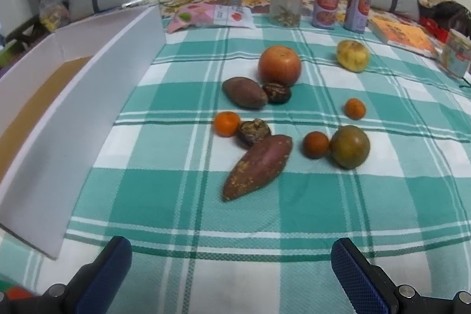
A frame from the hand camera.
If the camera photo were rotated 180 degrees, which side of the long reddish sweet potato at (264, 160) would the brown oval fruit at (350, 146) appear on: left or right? Left
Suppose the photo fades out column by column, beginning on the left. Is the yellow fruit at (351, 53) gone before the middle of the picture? No
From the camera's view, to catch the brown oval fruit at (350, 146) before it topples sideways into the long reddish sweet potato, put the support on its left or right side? Left
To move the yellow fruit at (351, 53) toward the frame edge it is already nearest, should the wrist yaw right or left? Left
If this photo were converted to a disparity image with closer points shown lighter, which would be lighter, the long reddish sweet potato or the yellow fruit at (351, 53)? The long reddish sweet potato
